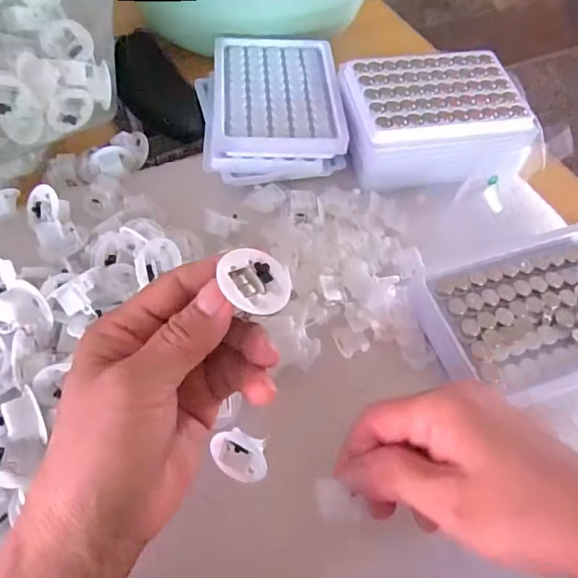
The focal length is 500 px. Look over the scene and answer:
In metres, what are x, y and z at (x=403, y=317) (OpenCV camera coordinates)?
(0.074, 0.019, 0.329)

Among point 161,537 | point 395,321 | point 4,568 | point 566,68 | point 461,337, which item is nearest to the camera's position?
point 4,568

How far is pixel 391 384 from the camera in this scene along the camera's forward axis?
0.313 meters

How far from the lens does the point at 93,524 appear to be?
0.611ft

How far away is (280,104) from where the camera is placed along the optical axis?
1.273 ft

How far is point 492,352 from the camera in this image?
28.9cm

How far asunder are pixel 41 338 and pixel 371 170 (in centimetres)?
24.3

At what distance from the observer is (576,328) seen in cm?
29.9

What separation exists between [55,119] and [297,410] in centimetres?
24.9

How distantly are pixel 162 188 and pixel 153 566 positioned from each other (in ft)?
1.091

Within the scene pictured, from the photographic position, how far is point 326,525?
0.906 ft

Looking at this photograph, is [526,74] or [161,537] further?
[526,74]

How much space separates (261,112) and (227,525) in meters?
0.282

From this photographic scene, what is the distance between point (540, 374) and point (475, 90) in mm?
217

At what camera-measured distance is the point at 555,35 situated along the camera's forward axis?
6.293ft

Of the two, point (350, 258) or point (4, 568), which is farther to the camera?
point (350, 258)

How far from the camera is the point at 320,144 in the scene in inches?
14.71

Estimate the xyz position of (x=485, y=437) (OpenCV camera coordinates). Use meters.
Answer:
(0.077, 0.059, 0.199)

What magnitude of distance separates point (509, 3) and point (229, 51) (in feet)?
6.206

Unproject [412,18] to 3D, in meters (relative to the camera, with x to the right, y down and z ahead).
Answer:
(0.460, -1.009, 1.883)

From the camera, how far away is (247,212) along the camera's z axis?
0.376 metres

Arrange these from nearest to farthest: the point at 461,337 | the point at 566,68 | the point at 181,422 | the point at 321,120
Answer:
1. the point at 181,422
2. the point at 461,337
3. the point at 321,120
4. the point at 566,68

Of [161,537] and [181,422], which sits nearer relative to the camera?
[181,422]
